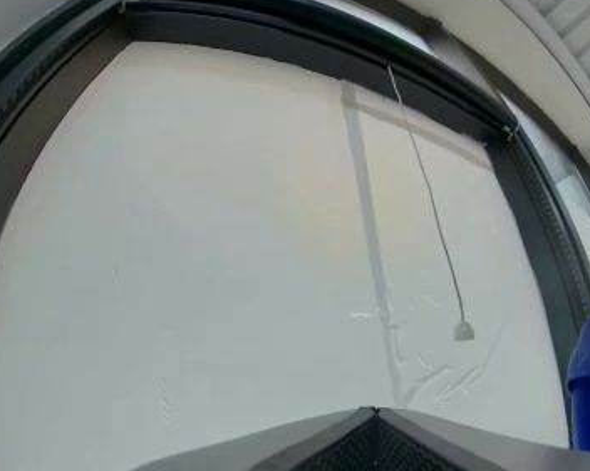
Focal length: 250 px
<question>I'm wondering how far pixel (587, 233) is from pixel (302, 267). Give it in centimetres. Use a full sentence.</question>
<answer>In the real scene, pixel (302, 267) and pixel (587, 233) are separated by 127.6 centimetres, point to point.</answer>
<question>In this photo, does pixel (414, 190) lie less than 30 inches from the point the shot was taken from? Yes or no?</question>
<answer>yes</answer>
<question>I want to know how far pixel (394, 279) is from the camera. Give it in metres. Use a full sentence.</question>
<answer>Looking through the camera, pixel (394, 279) is about 0.272 metres away.</answer>
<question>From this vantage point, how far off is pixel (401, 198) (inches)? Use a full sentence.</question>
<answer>From where the picture was taken, pixel (401, 198) is about 13.6 inches away.</answer>
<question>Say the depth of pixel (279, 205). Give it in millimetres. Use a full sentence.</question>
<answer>The distance between the lens and pixel (279, 205) is 285 millimetres.</answer>
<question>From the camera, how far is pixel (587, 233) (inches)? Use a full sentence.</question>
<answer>The estimated depth of pixel (587, 233) from the camera is 25.3 inches.</answer>
